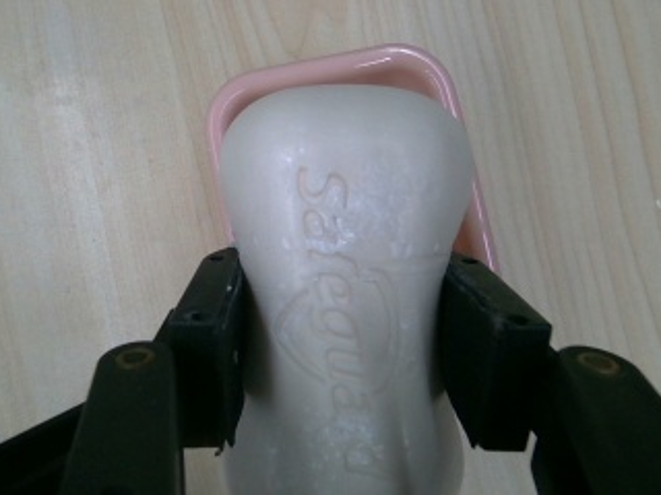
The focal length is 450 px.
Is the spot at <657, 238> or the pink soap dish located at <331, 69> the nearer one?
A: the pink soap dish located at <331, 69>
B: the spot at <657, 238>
A
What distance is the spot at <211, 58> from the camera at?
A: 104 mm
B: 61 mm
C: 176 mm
C
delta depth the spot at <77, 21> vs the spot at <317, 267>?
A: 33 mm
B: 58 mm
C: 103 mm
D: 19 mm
C
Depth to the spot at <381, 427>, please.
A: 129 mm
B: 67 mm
B
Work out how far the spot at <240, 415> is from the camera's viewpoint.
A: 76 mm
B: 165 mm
A
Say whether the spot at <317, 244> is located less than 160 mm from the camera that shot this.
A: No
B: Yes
B
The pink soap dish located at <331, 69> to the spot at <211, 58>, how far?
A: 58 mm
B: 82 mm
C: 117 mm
A
